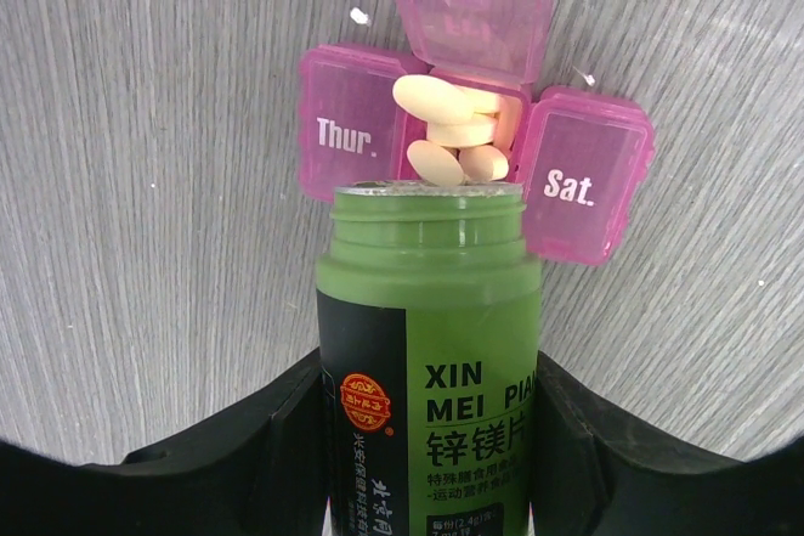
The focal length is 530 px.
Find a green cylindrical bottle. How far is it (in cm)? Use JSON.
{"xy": [428, 272], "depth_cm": 9.3}
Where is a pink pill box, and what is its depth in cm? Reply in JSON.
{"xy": [575, 142], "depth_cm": 12.0}
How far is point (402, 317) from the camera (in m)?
0.094
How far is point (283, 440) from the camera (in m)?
0.093
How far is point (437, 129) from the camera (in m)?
0.127
